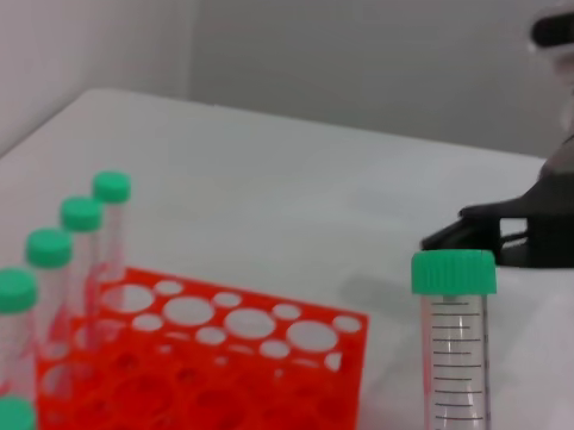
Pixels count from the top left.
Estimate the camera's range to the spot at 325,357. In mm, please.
408
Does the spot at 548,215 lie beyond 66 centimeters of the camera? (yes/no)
no
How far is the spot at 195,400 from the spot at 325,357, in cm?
7.8
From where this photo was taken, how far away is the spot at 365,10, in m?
1.140
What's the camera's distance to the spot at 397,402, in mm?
462
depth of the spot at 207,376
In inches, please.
15.4
